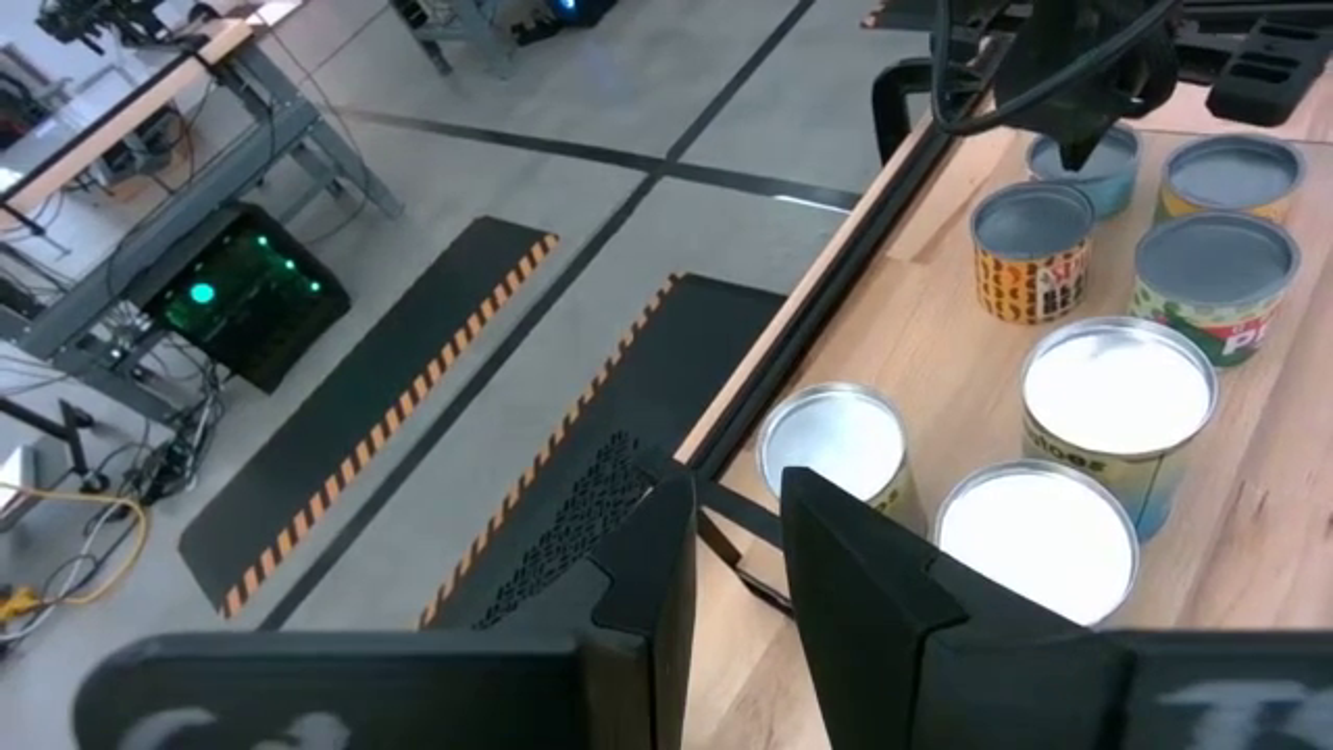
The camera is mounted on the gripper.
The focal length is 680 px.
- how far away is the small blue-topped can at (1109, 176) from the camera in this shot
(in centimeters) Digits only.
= 42.7
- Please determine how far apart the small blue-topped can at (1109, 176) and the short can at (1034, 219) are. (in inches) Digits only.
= 3.3
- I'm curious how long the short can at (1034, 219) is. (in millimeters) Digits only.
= 84
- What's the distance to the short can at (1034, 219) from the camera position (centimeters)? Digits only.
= 39.3
